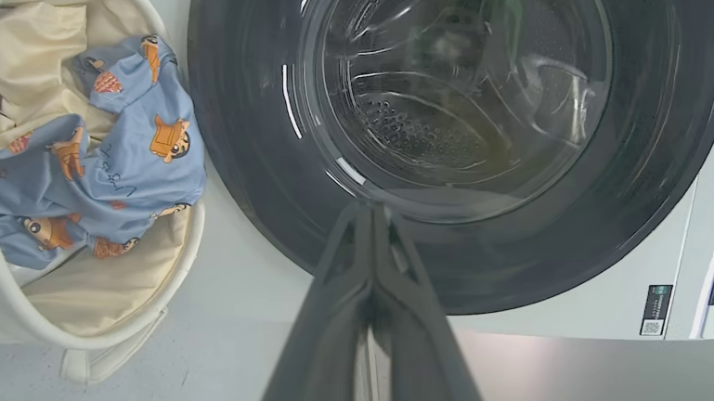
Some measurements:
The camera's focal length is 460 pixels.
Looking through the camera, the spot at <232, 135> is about 46 centimeters away.
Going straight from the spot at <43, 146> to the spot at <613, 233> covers 49 centimeters.
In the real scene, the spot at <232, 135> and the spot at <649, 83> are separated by 39 centimeters, point to point.
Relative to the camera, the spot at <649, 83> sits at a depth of 38 centimeters.
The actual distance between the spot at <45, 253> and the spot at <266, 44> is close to 26 centimeters.
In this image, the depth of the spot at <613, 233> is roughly 43 centimeters.
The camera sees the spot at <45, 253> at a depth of 38 centimeters.
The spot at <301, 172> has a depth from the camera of 49 centimeters.
